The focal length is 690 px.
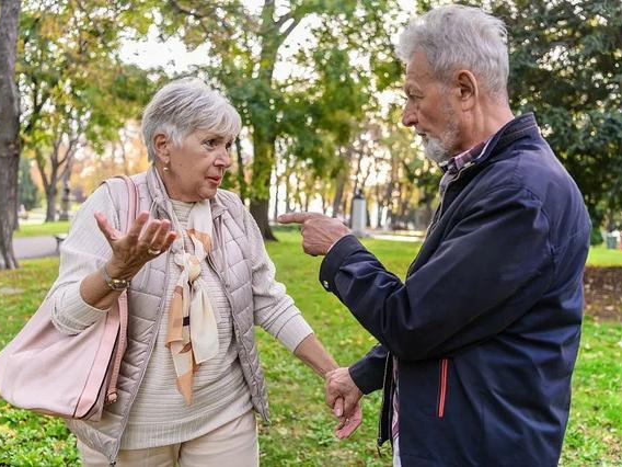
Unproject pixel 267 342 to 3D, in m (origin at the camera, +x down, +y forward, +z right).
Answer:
(1.30, 8.26, -0.52)

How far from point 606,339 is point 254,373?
696 cm

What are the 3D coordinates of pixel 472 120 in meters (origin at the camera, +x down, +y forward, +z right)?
(-0.32, 1.96, 0.46)

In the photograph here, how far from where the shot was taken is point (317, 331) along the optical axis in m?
8.93

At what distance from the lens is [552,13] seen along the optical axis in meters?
12.4

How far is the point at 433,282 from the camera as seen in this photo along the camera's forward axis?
1.72m

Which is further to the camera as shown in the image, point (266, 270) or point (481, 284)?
point (266, 270)

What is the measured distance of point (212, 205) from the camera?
2.69m

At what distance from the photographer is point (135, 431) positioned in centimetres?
242

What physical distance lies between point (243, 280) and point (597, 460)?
3.46 m

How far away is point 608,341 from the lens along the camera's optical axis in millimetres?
8326

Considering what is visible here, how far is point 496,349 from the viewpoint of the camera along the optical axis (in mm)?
1767

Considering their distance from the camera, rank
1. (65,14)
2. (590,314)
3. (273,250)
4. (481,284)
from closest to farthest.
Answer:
1. (481,284)
2. (590,314)
3. (65,14)
4. (273,250)

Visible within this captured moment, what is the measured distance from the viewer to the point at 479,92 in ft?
6.33

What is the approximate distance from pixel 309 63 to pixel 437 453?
17.6 m

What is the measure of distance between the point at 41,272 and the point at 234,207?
40.4 feet

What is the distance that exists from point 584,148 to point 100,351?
10.6 m

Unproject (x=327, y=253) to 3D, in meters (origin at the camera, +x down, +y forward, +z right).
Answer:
(0.06, 2.02, 0.05)

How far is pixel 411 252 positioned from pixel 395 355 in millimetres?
18764

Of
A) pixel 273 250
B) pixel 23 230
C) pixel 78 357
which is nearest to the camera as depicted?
pixel 78 357

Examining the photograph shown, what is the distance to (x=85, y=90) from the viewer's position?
56.5 ft

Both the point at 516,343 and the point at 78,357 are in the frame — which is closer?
the point at 516,343

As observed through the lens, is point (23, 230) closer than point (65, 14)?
No
